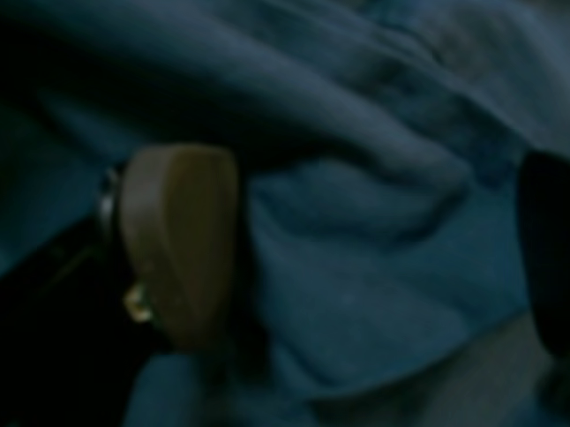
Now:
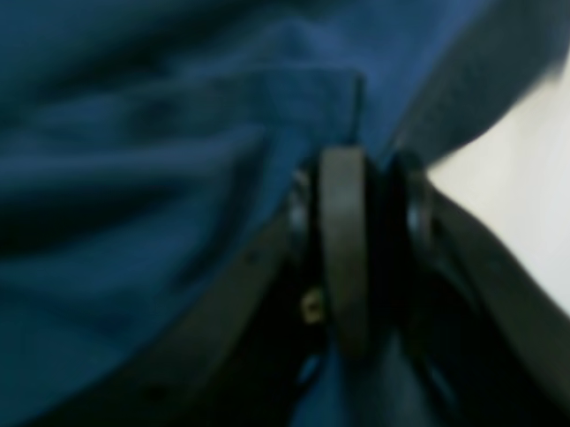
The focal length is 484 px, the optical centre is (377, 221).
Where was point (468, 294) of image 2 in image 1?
on the gripper
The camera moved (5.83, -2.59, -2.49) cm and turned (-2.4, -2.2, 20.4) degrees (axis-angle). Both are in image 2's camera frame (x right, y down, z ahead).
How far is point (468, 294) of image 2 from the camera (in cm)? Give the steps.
Match in image 1: it moves with the camera, so can't triangulate
Estimated depth ~ 7.7 cm
